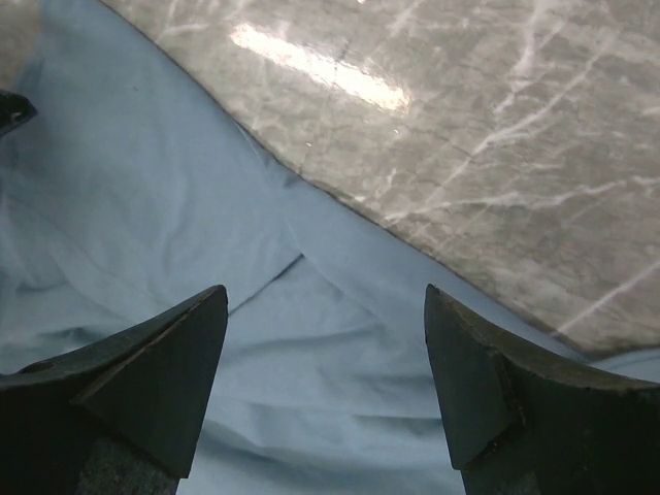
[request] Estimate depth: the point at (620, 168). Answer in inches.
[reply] 8.0 in
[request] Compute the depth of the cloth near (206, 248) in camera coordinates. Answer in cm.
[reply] 26.8 cm
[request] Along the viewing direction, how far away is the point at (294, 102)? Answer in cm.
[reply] 23.6 cm
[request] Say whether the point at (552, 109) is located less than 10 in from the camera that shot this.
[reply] yep
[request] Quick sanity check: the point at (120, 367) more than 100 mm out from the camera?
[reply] nope
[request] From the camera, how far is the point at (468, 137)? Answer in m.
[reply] 0.217 m
